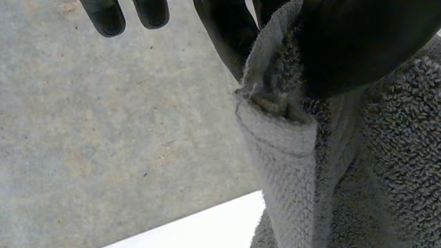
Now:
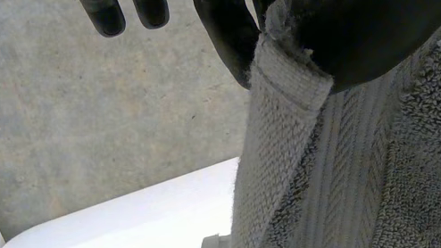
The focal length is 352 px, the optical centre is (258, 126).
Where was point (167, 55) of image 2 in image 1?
[118, 113]
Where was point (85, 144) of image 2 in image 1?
[28, 206]
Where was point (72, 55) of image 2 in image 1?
[18, 116]
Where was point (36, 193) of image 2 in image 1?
out of view
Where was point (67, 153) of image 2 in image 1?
[8, 217]
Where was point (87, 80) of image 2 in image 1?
[33, 140]
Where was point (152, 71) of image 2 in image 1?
[101, 130]
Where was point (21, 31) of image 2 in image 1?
out of view
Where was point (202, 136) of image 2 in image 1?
[154, 194]
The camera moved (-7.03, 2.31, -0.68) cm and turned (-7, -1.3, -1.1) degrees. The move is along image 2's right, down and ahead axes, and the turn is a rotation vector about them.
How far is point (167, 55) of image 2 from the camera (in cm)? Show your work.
In image 1: (118, 113)
Lens distortion: small
With the camera's turn undone = (118, 113) rotated by (7, 1.3, 1.1) degrees = (126, 67)
Parallax in x = 126 - 167 = -41 px
Pixels from centre = 126 - 258 = -132 px
Depth = (focal length · move right - pixels from centre · move ahead) / parallax = (352 · (-7.03) - (-132) · (-0.68)) / (-41) = (-2474.56 - 89.76) / (-41) = -2564.32 / (-41) = 62.5 cm
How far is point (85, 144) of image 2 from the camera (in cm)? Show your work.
In image 1: (28, 206)
Lens distortion: small
With the camera's turn undone = (28, 206) rotated by (7, 1.3, 1.1) degrees = (42, 157)
Parallax in x = 42 - 85 = -43 px
Pixels from centre = 42 - 258 = -216 px
Depth = (focal length · move right - pixels from centre · move ahead) / parallax = (352 · (-7.03) - (-216) · (-0.68)) / (-43) = (-2474.56 - 146.88) / (-43) = -2621.44 / (-43) = 61.0 cm
